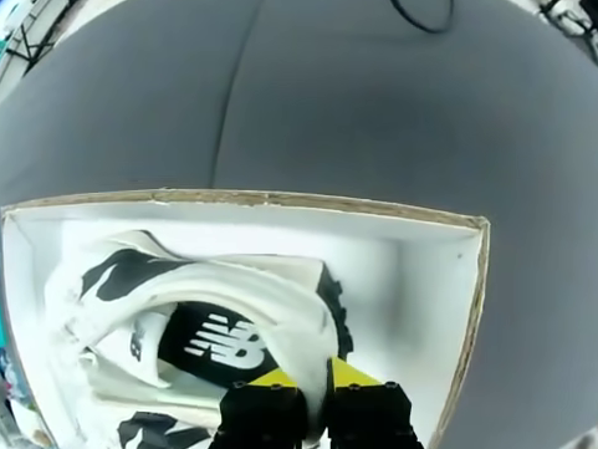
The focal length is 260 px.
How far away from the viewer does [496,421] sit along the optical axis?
156mm

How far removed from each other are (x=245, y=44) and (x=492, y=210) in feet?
0.871

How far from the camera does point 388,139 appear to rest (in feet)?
0.611

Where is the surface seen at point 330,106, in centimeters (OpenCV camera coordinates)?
(2.3, -9.4, 19.3)

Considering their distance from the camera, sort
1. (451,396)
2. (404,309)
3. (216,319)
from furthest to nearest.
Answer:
(404,309) → (216,319) → (451,396)

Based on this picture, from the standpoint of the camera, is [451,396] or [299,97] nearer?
[451,396]

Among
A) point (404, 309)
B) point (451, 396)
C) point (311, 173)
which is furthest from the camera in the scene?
point (311, 173)

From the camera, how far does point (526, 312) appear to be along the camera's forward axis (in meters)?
0.163

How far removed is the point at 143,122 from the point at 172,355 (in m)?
0.211

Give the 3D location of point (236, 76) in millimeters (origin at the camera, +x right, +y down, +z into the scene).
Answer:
(-56, -133, 203)

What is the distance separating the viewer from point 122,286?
0.376 ft

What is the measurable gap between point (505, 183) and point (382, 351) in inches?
6.96

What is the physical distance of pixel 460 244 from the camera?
0.095 metres

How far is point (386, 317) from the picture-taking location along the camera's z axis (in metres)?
0.176

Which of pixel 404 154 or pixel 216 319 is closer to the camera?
pixel 216 319

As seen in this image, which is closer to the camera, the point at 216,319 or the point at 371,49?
the point at 216,319

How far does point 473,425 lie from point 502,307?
13.1 cm

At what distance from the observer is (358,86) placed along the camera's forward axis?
19.1 cm

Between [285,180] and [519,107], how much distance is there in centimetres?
24.3

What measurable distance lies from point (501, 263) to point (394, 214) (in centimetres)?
16.3

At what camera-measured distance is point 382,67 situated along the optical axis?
19.0 centimetres

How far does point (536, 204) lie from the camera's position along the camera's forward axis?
16.8cm

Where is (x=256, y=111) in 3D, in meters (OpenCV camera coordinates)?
(-0.035, -0.093, 0.199)
